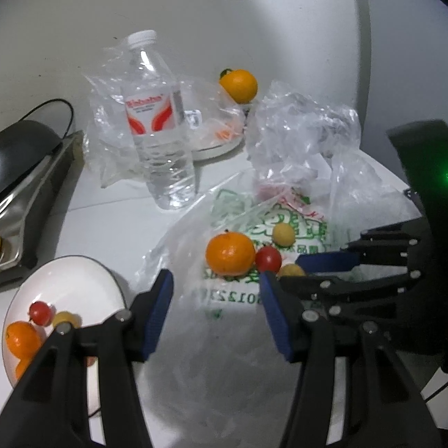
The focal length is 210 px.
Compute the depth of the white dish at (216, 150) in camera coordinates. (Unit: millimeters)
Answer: About 339 millimeters
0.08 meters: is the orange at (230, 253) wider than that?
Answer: No
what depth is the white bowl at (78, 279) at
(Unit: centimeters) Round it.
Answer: About 19 centimeters
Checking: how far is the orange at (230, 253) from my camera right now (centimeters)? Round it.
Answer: About 17 centimeters
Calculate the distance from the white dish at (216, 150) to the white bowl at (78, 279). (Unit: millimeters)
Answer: About 280 millimeters
